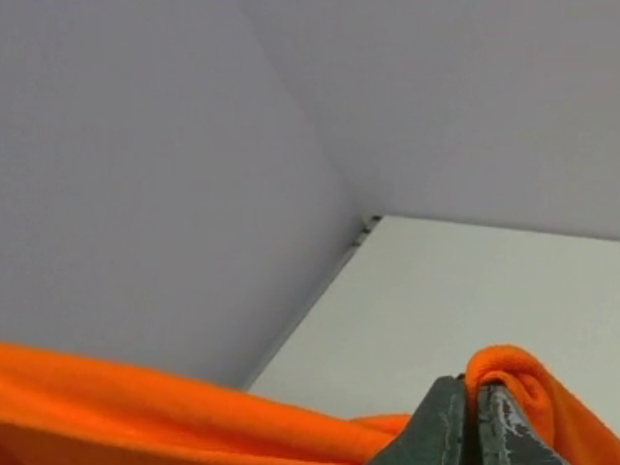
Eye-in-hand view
Prompt: Give me the depth of pixel [284, 187].
a) 42.0in b) 19.5in
Response: a

Prompt: Need depth of pixel [546, 47] from the camera.
a) 40.2in b) 28.0in
Response: b

Prompt: how far apart pixel [284, 187] and pixel [583, 316]
a) 35.3in b) 18.6in
Response: b

Prompt: Hey, which is nearer the camera, pixel [583, 316] or pixel [194, 66]?
a) pixel [194, 66] b) pixel [583, 316]
Response: b

